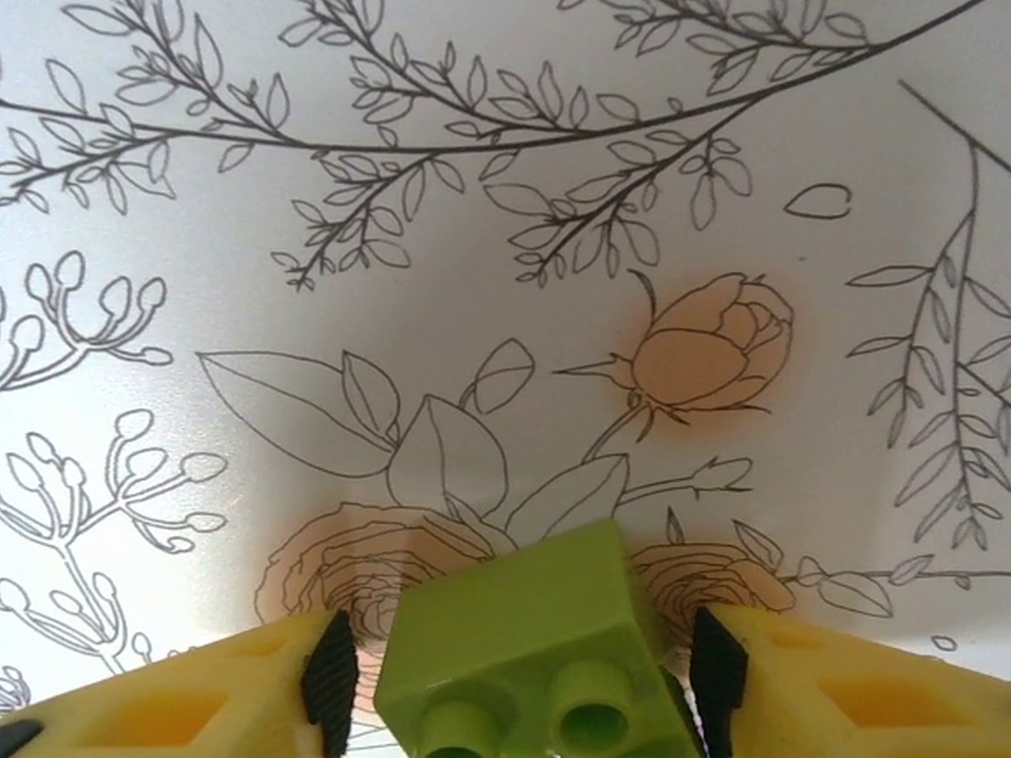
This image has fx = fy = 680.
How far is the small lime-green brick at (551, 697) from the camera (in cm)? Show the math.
Real size ≈ 3.3 cm
Edges: (404, 750), (659, 659)
Size in the image = √((659 − 404)² + (750 − 659)²) = 271 px
Distance = focal length × real size ÷ size in the image = 680 × 3.3 ÷ 271 = 8.3 cm
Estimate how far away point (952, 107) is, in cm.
7.0
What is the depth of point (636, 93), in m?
0.07
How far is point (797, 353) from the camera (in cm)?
8.0
